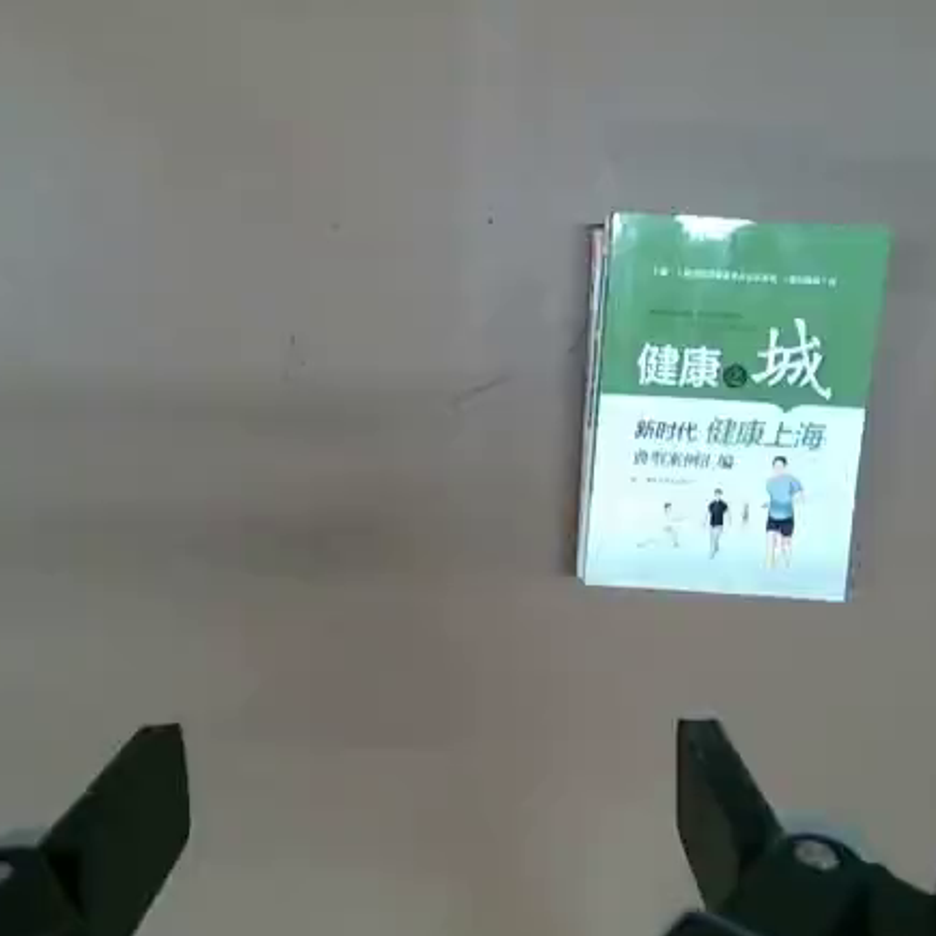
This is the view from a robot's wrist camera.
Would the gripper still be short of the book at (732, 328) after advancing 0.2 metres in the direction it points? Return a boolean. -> True
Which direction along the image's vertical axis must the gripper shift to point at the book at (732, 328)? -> Up
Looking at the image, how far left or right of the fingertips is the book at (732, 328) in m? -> Right by 0.163 metres
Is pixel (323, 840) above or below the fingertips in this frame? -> Below
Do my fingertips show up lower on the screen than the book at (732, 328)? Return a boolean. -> True
